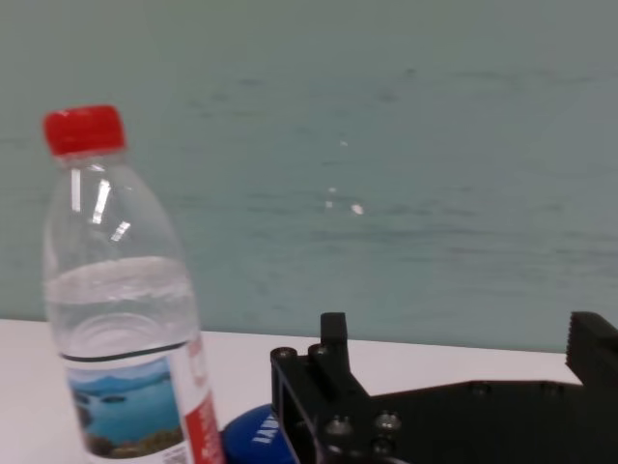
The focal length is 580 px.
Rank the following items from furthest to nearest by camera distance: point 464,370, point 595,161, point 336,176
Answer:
point 336,176 > point 464,370 > point 595,161

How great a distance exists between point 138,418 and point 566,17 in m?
0.382

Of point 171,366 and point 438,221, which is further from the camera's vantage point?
point 438,221

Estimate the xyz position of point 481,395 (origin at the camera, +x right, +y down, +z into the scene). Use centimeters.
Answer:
(3.3, 3.1, 11.8)

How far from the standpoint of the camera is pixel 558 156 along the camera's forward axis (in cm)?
44.7

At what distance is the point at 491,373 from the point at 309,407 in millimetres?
379

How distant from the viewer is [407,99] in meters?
0.474

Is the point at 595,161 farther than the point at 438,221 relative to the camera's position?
No

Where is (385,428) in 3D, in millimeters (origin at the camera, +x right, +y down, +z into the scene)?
(12, 34, 107)

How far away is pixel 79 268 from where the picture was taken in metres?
0.242

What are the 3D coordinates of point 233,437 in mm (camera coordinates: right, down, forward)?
(-49, 114, 341)

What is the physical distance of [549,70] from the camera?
1.416ft

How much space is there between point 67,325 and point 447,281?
34.0 cm

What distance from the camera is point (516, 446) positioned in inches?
4.05

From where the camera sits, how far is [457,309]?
0.511 meters

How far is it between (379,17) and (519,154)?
15.3cm

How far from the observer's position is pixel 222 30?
513mm

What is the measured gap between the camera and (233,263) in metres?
0.582

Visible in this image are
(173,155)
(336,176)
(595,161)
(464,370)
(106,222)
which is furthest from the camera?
(173,155)

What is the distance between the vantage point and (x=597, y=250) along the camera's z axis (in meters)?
0.457

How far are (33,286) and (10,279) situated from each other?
36 mm

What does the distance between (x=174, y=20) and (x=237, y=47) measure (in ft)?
0.216

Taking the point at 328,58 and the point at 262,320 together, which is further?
the point at 262,320
